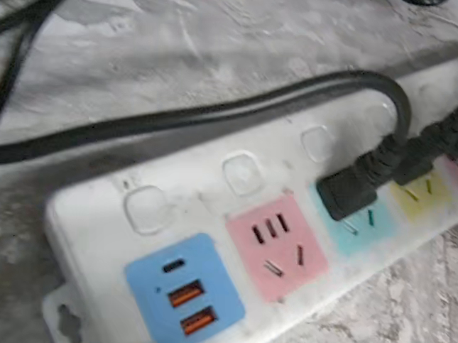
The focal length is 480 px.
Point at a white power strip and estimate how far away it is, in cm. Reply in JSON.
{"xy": [201, 248], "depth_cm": 17.7}
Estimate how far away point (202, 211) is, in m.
0.182
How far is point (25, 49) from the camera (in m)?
0.201
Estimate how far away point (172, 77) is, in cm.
23.0
